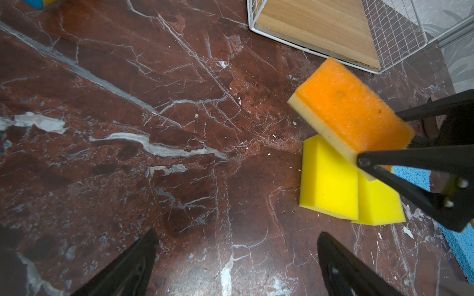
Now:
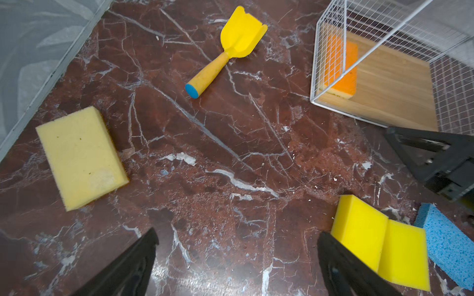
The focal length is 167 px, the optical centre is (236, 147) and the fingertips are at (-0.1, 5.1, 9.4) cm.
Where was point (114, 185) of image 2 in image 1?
out of view
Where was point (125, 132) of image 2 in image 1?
out of view
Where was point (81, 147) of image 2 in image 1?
out of view
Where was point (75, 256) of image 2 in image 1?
out of view
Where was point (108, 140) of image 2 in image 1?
out of view
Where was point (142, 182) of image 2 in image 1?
out of view
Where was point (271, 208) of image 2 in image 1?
[219, 176]
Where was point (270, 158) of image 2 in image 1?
[207, 106]
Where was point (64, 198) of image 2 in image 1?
out of view
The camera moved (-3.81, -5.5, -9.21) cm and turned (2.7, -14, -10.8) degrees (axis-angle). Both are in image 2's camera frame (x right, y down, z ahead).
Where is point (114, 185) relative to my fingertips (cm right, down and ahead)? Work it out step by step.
Same point in image 1: out of view, so can't triangulate
Depth by eye ≈ 21.9 cm
Right of the camera ≈ -16.0 cm
Down from the camera ≈ 4.7 cm
Offset = (right, down, depth) - fingertips = (-16.0, 4.7, 21.9) - (-0.1, 5.1, 9.4) = (-15.9, -0.4, 12.5) cm
Between the fingers? no
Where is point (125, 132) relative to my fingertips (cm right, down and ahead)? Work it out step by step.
Same point in image 1: out of view, so can't triangulate
Depth by eye ≈ 25.8 cm
Right of the camera = (x - centre x) * depth / focal length = (125 - 236) * 25.8 / 167 = -17.1 cm
Down from the camera = (y - centre y) * depth / focal length = (132 - 147) * 25.8 / 167 = -2.3 cm
Offset = (right, down, depth) - fingertips = (-17.1, -2.3, 25.8) - (-0.1, 5.1, 9.4) = (-17.0, -7.4, 16.4) cm
Between the fingers? no
